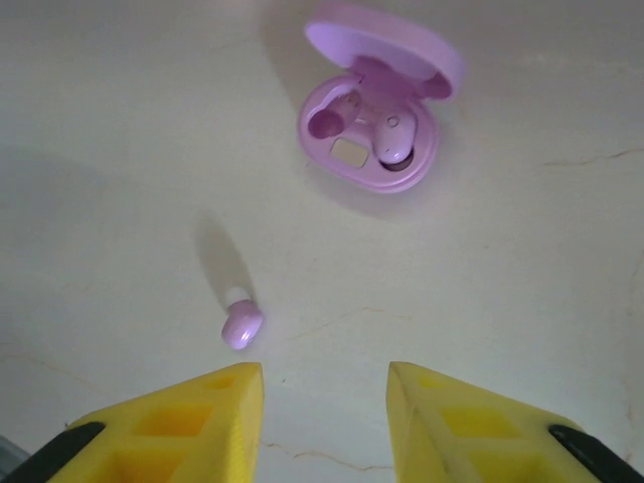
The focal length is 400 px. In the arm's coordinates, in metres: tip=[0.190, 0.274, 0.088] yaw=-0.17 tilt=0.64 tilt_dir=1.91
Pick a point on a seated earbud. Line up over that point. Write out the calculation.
Seated earbud: at (394, 136)
Where the gripper would land: (387, 337)
Offset right in the image ≈ 0.008 m
Offset up in the image ≈ 0.077 m
Image right, in the arm's axes = (cos(yaw), sin(yaw)) = (cos(-0.17), sin(-0.17)) = (0.986, -0.169)
Image up, in the arm's axes = (-sin(yaw), cos(yaw)) = (0.169, 0.986)
Move = offset right × image right + offset up × image up = 0.008 × (0.986, -0.169) + 0.077 × (0.169, 0.986) = (0.021, 0.075) m
Goal = tip + move = (0.190, 0.274) + (0.021, 0.075) = (0.211, 0.349) m
Distance to move = √(0.021² + 0.075²) = 0.078 m
Already lined up (within 0.02 m)? 0.078 ≥ 0.02, so no
